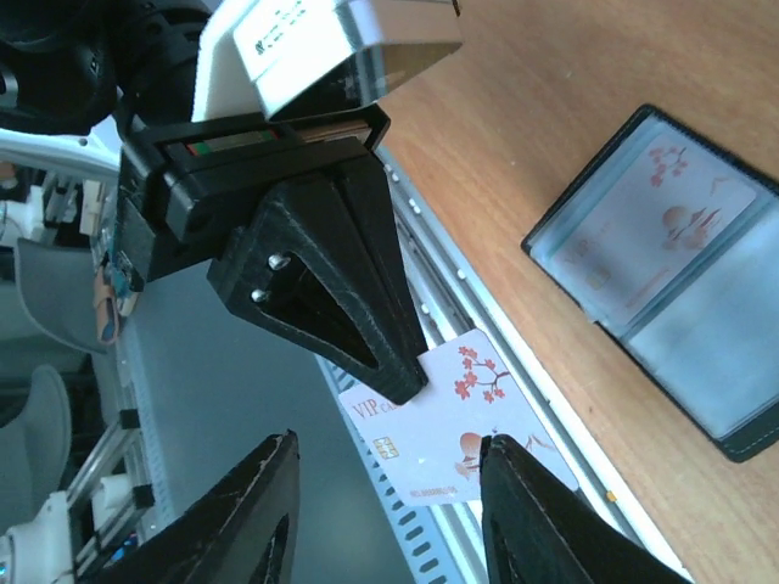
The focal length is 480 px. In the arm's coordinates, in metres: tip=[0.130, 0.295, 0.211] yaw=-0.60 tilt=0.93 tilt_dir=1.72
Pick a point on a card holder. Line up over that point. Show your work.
Card holder: at (670, 262)
Spot straight below the gripper: (527, 432)
Gap right in the image ≈ 0.015 m
Gap up in the image ≈ 0.071 m
Image right, in the arm's axes = (cos(yaw), sin(yaw)) = (cos(-0.60), sin(-0.60)) = (0.825, -0.565)
Image up, in the arm's axes = (-sin(yaw), cos(yaw)) = (0.565, 0.825)
Move = gap right · image right + gap up · image up = 0.015 · (0.825, -0.565) + 0.071 · (0.565, 0.825) = (0.052, 0.050) m
Target = tip + move = (0.130, 0.295) + (0.052, 0.050) = (0.182, 0.345) m
Length of the move = √(0.052² + 0.050²) = 0.072 m
Lined up before the move (within 0.02 m)? 0.072 ≥ 0.02, so no
